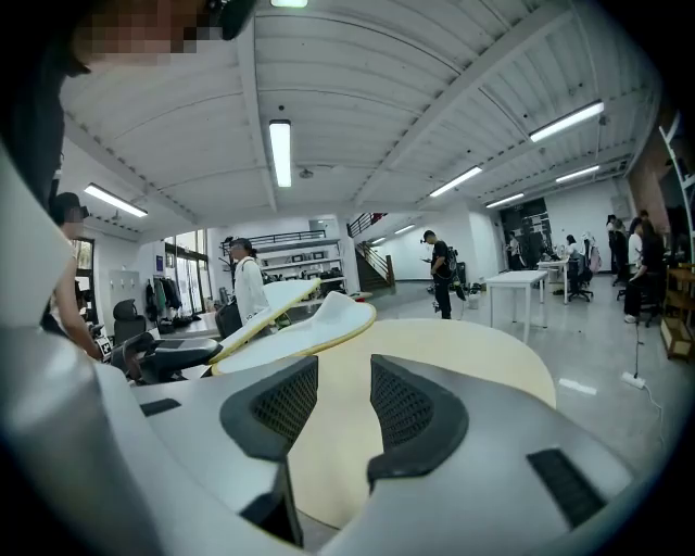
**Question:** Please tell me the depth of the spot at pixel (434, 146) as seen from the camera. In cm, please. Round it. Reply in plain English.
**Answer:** Relative to the camera, the spot at pixel (434, 146) sits at a depth of 205 cm.

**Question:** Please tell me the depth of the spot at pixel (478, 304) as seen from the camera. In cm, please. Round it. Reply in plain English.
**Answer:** Relative to the camera, the spot at pixel (478, 304) sits at a depth of 270 cm.

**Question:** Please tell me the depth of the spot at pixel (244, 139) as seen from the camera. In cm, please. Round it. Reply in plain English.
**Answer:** Relative to the camera, the spot at pixel (244, 139) sits at a depth of 148 cm.

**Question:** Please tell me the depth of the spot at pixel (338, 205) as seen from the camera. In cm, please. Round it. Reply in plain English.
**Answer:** Relative to the camera, the spot at pixel (338, 205) sits at a depth of 385 cm.

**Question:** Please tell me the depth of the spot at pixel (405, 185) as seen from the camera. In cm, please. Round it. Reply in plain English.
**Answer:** Relative to the camera, the spot at pixel (405, 185) sits at a depth of 338 cm.

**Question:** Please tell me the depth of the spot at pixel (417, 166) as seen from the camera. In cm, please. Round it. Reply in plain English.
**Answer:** Relative to the camera, the spot at pixel (417, 166) sits at a depth of 264 cm.

